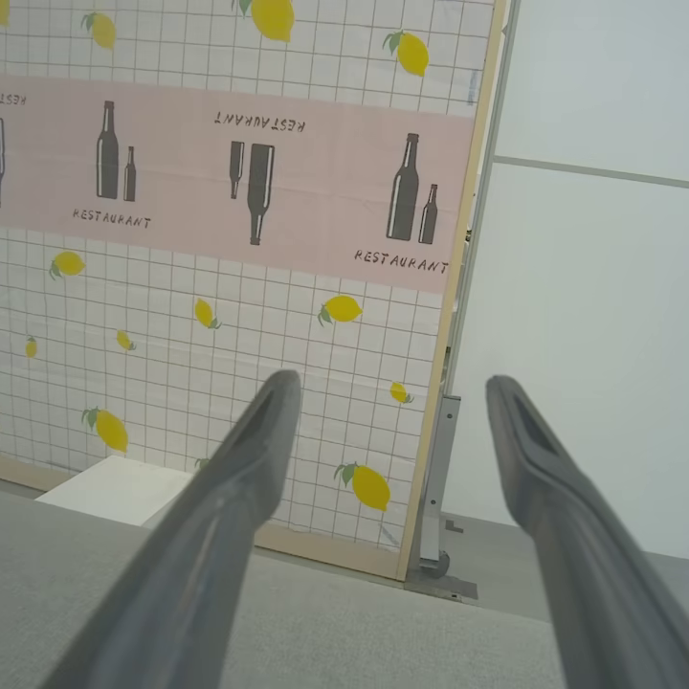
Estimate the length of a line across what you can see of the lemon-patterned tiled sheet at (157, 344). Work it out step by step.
True size ≈ 46.4 cm
Opposite edges: (138, 459), (173, 252)
Size in pixels = √((173 - 138)² + (459 - 252)²) = 210 px
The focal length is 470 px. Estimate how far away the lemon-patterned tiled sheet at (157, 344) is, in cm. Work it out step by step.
Distance from the camera = focal length × true size / size in pixels = 470 × 46.4 / 210 = 103.8 cm
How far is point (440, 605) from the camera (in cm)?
46.7
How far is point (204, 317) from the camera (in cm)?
95.2
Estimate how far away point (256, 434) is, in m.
0.09
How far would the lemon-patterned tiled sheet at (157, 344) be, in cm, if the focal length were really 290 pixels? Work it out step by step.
Distance from the camera = focal length × true size / size in pixels = 290 × 46.4 / 210 = 64.1 cm
